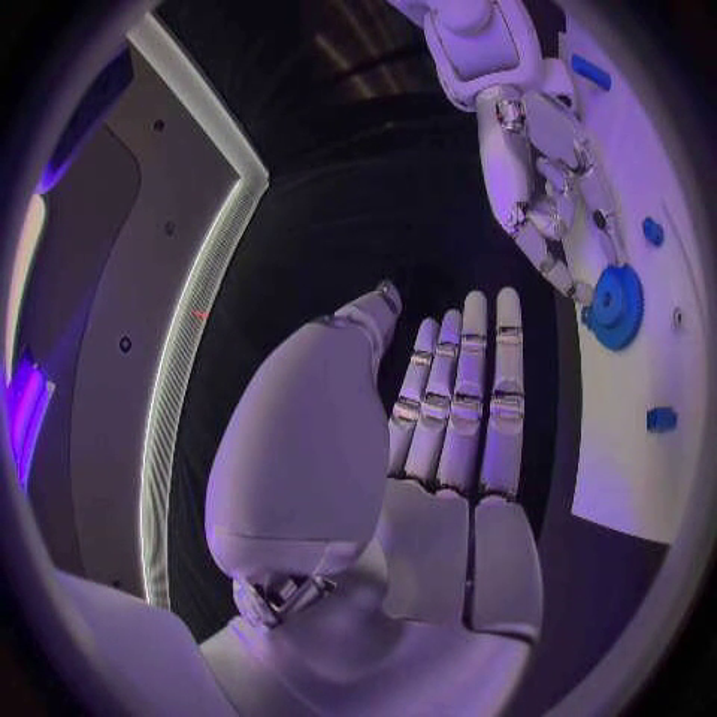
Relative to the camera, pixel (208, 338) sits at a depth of 83.2 cm.
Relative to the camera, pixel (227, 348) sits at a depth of 71.2 cm.
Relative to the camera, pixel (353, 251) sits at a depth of 53.4 cm.
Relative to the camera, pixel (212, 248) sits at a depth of 94.7 cm.
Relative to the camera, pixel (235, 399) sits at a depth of 62.2 cm.
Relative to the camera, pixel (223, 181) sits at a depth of 95.7 cm.
